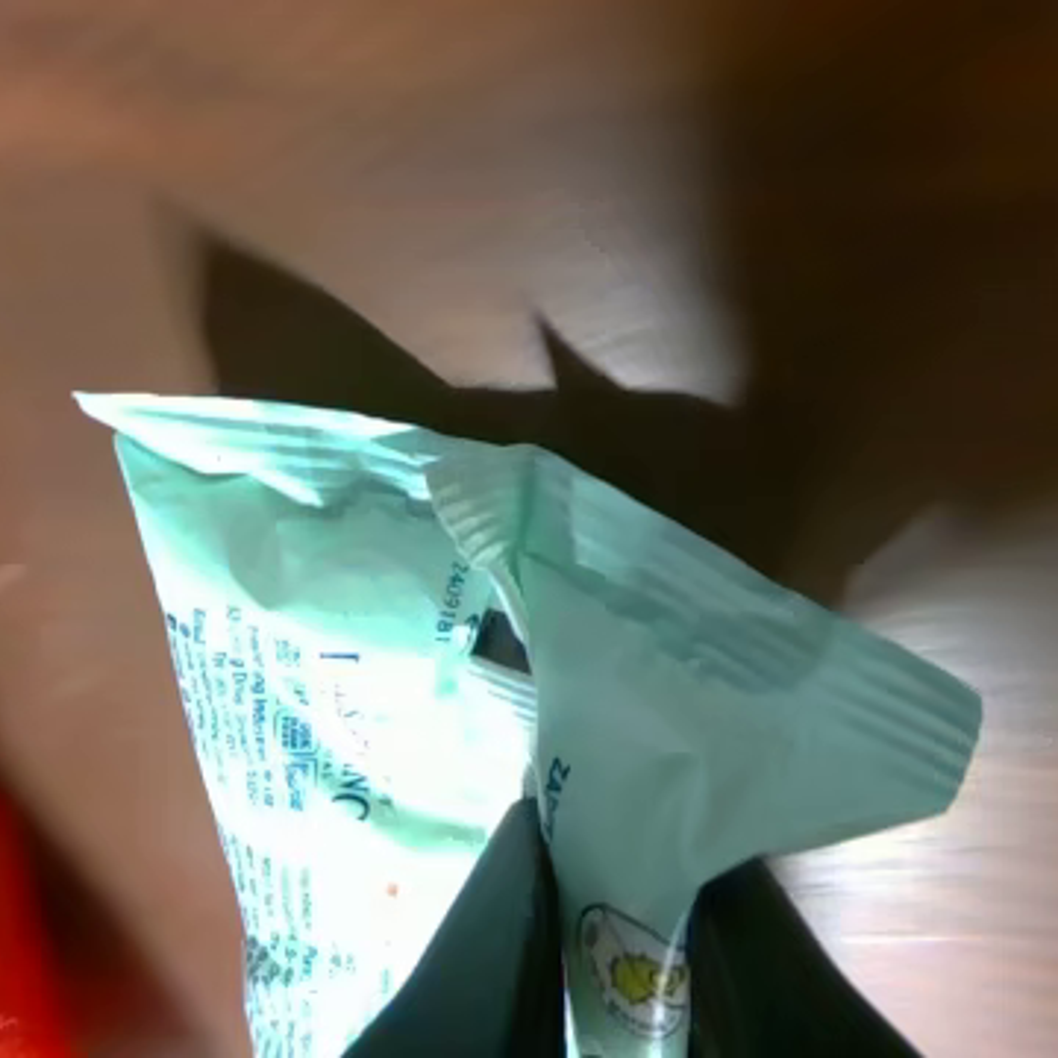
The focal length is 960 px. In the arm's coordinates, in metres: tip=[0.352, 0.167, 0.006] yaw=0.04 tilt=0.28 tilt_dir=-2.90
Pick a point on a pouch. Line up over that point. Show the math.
Pouch: at (354, 733)
Where the gripper would land: (639, 756)
Error right in the picture ~ -0.025 m
Error up in the picture ~ 0.013 m
Picture right, in the arm's axes = (cos(yaw), sin(yaw)) = (cos(0.04), sin(0.04)) = (0.999, 0.040)
Picture up, in the arm's axes = (-sin(yaw), cos(yaw)) = (-0.040, 0.999)
Move = error right * picture right + error up * picture up = -0.025 * (0.999, 0.040) + 0.013 * (-0.040, 0.999) = (-0.025, 0.012) m
Goal = tip + move = (0.352, 0.167) + (-0.025, 0.012) = (0.327, 0.179) m
Length of the move = sqrt((-0.025)**2 + 0.012**2) = 0.028 m
Lined up before the move (within 0.02 m)? 0.028 >= 0.02, so no
